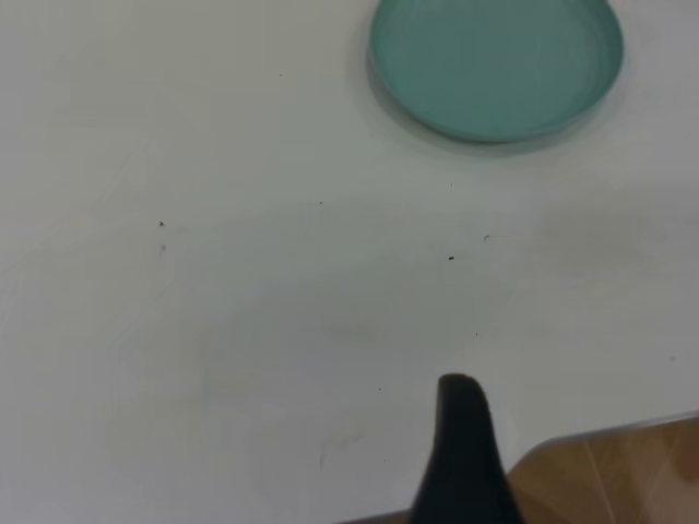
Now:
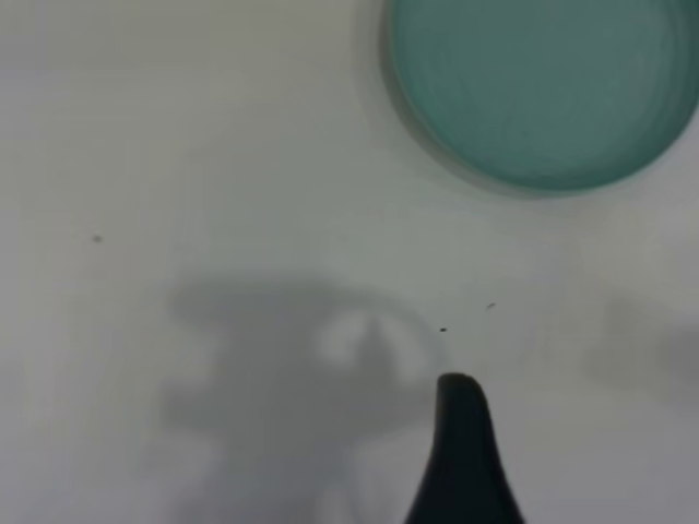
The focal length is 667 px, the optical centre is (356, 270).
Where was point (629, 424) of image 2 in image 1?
[643, 313]
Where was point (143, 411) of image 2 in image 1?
[203, 348]
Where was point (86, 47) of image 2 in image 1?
[154, 102]
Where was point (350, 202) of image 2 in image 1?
[361, 174]
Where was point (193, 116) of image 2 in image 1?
[234, 133]
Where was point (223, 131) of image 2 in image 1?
[257, 140]
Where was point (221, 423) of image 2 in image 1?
[270, 351]
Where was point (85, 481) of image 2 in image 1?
[153, 412]
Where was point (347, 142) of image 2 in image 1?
[354, 134]
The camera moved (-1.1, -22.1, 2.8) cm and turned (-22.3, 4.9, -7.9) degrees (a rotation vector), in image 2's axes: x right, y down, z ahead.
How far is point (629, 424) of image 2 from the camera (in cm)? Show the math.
Match in image 1: (643, 313)
Lens distortion: small
With the camera's turn undone = (643, 313) rotated by (22.3, -4.9, 7.9) degrees = (597, 86)
Parallax in y = 86 - 424 = -338 px
Pixels from centre = 86 - 270 = -184 px
Depth = (focal length * move down - pixels from centre * move ahead) / parallax = (667 * (-22.1) - (-184) * 2.8) / (-338) = (-14740.7 - (-515.2)) / (-338) = -14225.5 / (-338) = 42.1 cm
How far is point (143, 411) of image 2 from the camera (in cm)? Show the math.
Match in image 1: (203, 348)
Lens distortion: small
With the camera's turn undone = (203, 348) rotated by (22.3, -4.9, 7.9) degrees = (143, 55)
Parallax in y = 55 - 411 = -356 px
Pixels from centre = 55 - 270 = -215 px
Depth = (focal length * move down - pixels from centre * move ahead) / parallax = (667 * (-22.1) - (-215) * 2.8) / (-356) = (-14740.7 - (-602)) / (-356) = -14138.7 / (-356) = 39.7 cm
